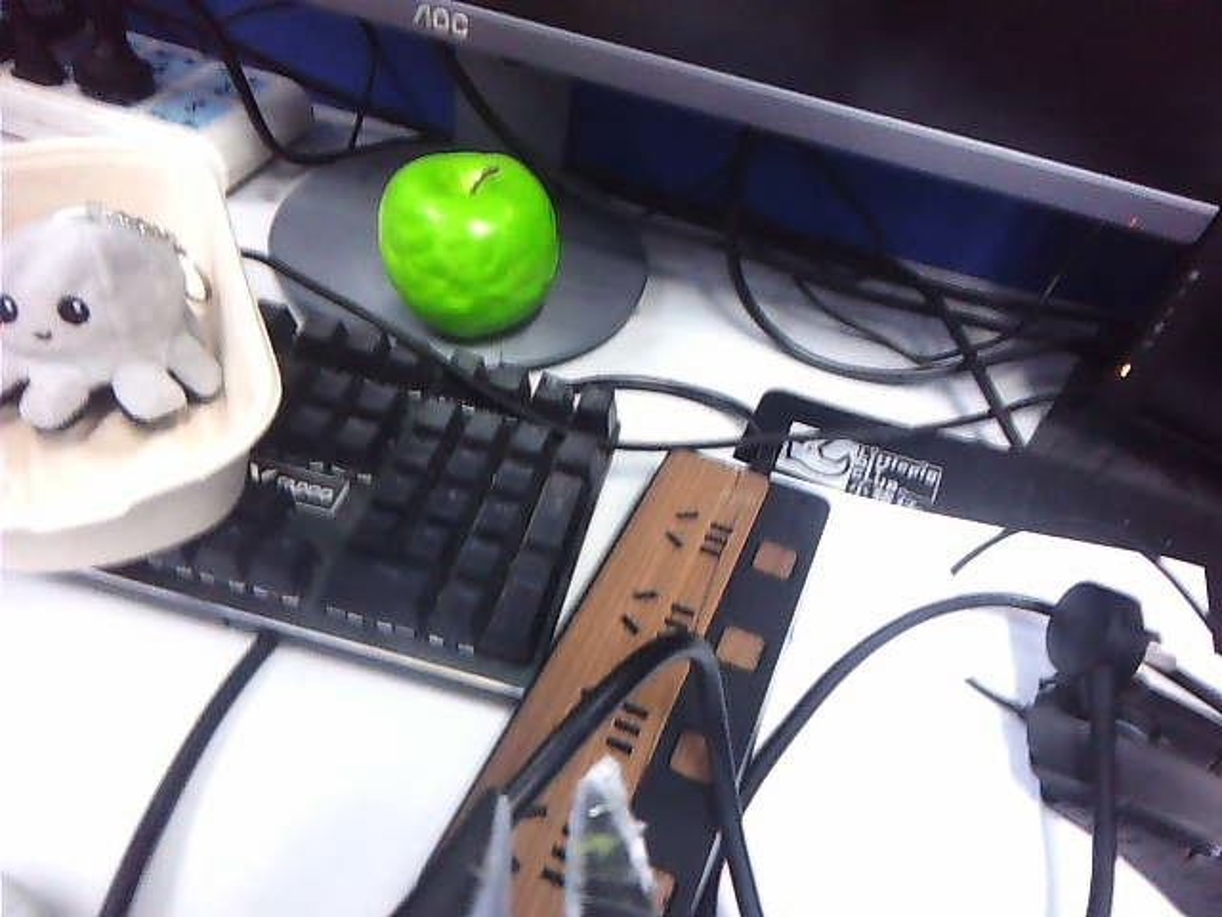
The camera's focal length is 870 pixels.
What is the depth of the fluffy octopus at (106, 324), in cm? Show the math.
Physical size ≈ 6.3 cm
Opposite edges: (96, 206), (112, 395)
Size in pixels = √((112 − 96)² + (395 − 206)²) = 190 px
Distance = focal length × physical size / size in pixels = 870 × 6.3 / 190 = 28.8 cm
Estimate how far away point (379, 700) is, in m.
0.30
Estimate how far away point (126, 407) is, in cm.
29.6
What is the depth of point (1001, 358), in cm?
46.6
